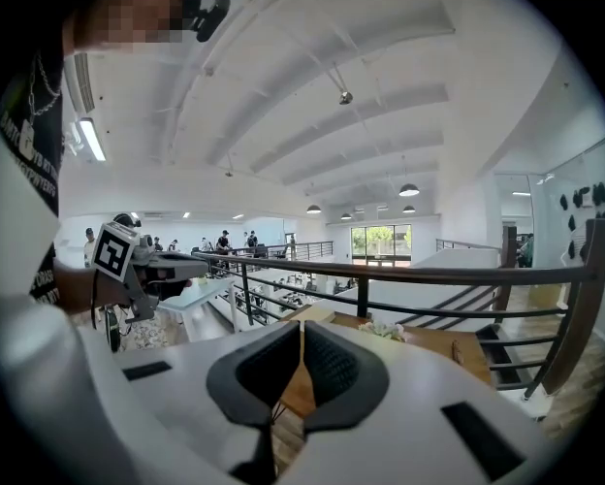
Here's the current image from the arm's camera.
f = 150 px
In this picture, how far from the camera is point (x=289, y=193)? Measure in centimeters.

582.9

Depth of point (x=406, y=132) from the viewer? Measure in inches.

106.3

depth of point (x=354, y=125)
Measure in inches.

110.0

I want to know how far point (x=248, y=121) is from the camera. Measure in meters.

2.357

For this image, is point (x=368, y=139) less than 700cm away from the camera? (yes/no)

yes

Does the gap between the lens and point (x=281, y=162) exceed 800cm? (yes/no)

no

